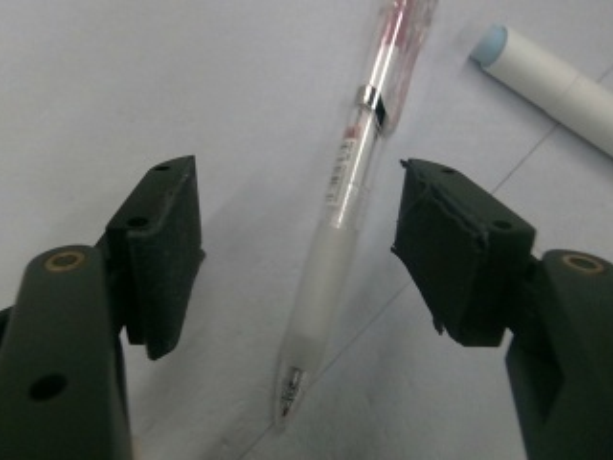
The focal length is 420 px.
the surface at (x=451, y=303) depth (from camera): 9cm
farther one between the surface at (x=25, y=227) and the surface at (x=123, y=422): the surface at (x=25, y=227)
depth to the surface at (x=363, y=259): 12cm
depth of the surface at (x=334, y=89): 13cm
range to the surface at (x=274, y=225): 12cm
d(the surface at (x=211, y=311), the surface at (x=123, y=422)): 7cm
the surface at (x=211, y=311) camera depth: 12cm
